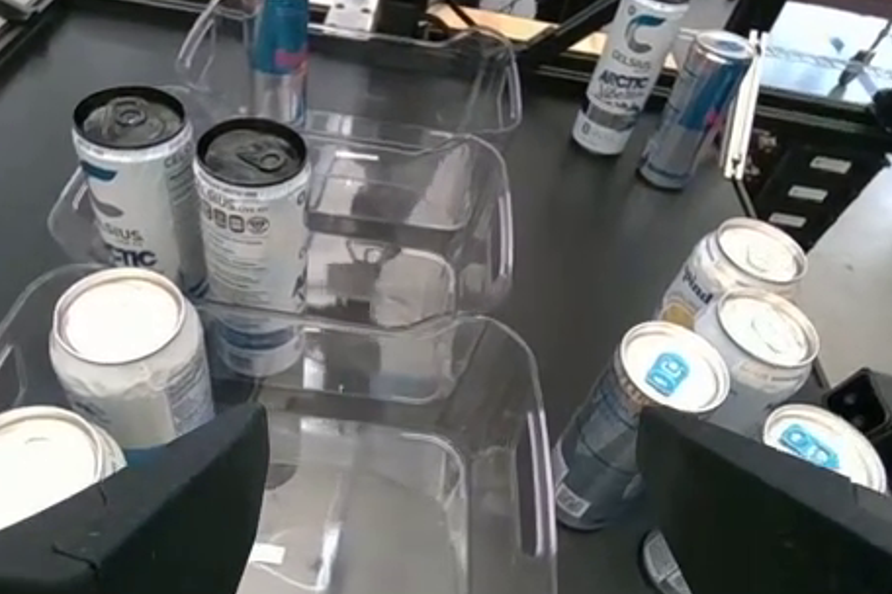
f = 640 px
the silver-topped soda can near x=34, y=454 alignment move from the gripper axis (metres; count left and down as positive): [0.145, 0.066]
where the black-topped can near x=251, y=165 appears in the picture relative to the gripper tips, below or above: above
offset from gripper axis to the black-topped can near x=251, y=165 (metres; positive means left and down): [0.085, -0.024]
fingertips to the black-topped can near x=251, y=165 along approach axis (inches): 8.3
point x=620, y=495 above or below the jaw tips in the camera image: below
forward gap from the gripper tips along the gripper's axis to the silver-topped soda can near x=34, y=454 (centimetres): 10.1
